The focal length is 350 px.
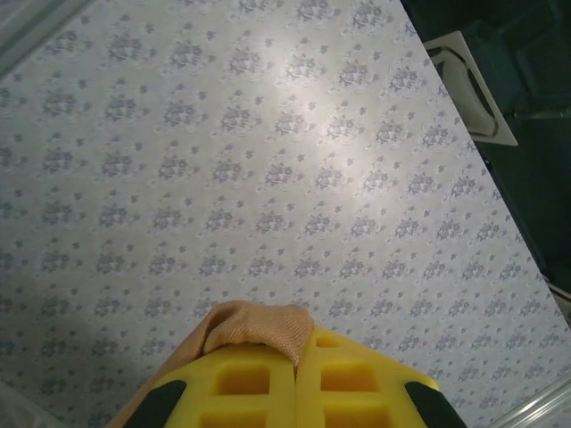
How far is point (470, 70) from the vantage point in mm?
1576

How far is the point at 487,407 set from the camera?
2.731ft

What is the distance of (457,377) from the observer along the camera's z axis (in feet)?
2.59

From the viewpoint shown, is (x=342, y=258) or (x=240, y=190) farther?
(x=342, y=258)

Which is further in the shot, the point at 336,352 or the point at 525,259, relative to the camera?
the point at 525,259

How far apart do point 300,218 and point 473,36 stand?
158.6 centimetres

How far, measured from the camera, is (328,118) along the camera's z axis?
575 mm

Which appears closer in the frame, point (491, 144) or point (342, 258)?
point (342, 258)

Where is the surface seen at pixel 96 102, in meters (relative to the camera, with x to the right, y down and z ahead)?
(-0.288, -0.168, 0.518)

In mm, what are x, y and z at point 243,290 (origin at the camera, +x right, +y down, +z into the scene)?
(-86, 140, 648)

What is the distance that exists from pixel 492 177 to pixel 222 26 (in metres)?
0.54

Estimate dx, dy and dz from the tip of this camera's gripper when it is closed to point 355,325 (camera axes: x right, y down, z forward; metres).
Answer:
(0.131, 0.188, 0.614)

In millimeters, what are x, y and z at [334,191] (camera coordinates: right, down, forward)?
(77, -41, 614)

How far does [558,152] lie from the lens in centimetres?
187.1

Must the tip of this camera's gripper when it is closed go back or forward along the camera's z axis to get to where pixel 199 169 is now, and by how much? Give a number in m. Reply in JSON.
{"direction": "forward", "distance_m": 0.477}

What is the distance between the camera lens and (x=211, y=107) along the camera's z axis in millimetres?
544

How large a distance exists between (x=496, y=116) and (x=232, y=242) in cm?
157.5

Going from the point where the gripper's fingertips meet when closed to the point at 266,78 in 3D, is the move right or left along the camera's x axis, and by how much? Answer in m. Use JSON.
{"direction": "left", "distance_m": 0.038}

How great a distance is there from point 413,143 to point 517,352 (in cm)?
57.0

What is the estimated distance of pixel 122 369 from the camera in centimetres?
66.1

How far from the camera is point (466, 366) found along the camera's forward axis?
785 mm

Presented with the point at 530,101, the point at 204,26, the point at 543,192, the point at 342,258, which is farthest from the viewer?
the point at 543,192

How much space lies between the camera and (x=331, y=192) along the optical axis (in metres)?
0.61

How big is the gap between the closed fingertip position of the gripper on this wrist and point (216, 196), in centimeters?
51.4

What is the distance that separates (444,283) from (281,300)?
0.33 m

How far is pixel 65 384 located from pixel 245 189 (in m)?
0.51

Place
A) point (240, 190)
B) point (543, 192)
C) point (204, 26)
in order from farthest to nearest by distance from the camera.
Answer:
point (543, 192) → point (240, 190) → point (204, 26)
